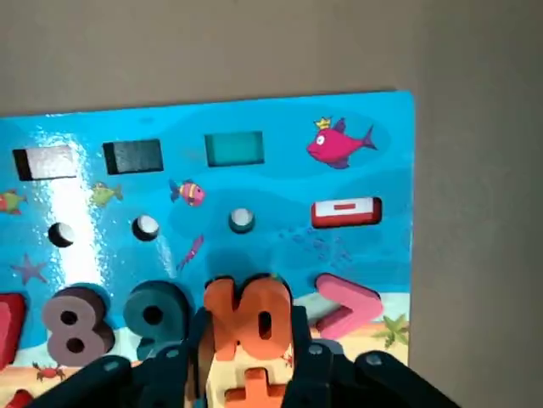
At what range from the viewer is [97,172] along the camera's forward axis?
147 mm

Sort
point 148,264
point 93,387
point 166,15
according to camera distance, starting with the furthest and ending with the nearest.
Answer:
1. point 148,264
2. point 166,15
3. point 93,387

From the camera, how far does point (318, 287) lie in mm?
159

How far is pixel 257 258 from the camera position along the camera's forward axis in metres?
0.158

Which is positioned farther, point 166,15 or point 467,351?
point 467,351

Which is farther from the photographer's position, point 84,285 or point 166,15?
point 84,285

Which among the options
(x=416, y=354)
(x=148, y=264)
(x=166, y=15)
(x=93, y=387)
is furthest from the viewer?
(x=416, y=354)

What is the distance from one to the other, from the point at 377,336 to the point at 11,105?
0.203 metres

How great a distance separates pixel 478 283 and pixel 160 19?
7.77 inches

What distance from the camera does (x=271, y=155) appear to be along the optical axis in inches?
5.84

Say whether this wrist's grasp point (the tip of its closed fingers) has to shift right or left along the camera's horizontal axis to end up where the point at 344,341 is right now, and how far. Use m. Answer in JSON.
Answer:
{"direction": "right", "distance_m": 0.046}

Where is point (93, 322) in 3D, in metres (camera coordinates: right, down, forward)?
(-0.085, 0.055, 0.155)

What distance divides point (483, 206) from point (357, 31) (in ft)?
0.337

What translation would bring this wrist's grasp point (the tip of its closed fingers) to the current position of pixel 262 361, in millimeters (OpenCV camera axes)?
(3, 25, 12)

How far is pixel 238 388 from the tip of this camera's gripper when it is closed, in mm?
45

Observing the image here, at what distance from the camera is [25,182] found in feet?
0.480

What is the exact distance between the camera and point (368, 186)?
0.153m

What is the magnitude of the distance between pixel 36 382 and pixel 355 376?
16.5 cm

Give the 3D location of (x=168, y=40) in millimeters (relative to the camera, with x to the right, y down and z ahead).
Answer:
(-44, -70, 139)

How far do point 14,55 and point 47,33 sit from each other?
1.7cm

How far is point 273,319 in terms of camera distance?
15.1 cm

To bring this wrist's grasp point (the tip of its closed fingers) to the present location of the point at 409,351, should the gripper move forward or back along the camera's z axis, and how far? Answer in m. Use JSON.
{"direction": "forward", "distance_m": 0.021}

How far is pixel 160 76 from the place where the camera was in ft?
0.465

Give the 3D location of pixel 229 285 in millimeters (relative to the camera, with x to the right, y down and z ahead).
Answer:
(-20, 37, 151)

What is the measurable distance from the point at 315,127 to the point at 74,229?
0.121 meters

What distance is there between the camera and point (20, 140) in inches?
5.61
